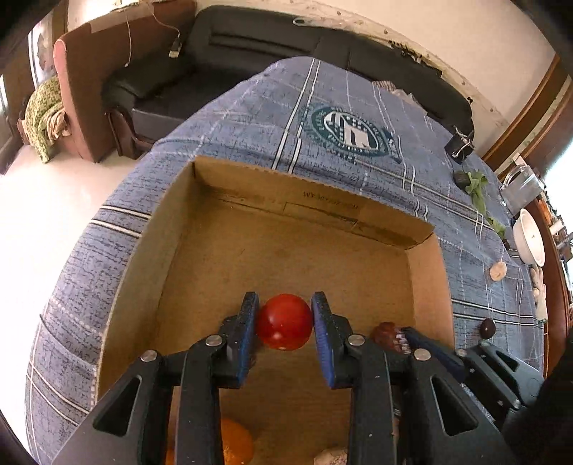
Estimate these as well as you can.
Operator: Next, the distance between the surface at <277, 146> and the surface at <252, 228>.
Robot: 0.088 m
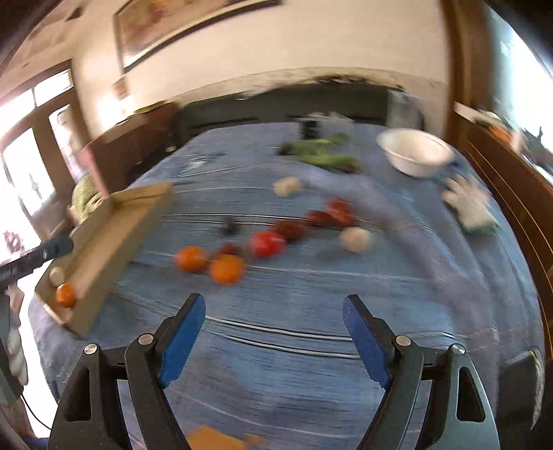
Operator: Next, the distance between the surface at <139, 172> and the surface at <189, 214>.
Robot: 1.373 m
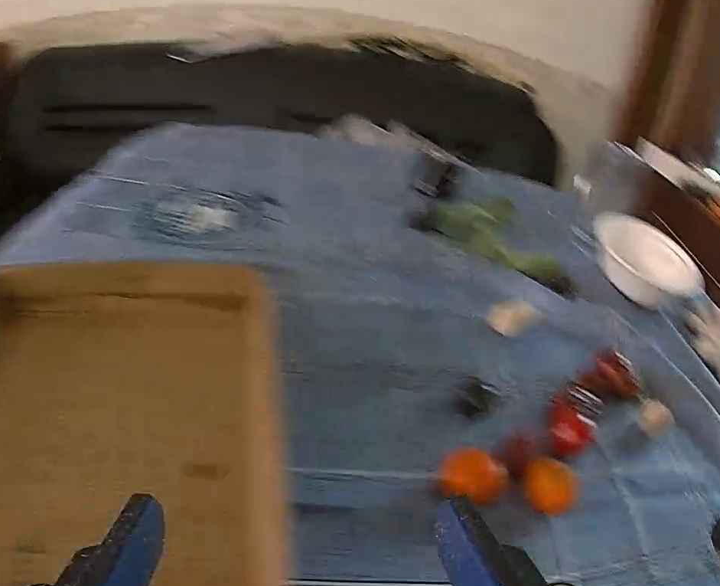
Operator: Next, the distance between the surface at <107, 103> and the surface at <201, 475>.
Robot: 1.441 m
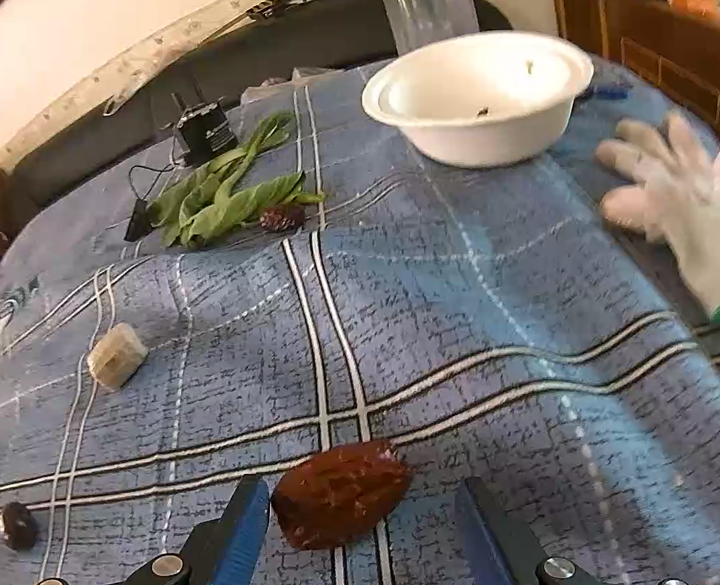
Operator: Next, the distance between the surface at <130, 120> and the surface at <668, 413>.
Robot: 1.454 m
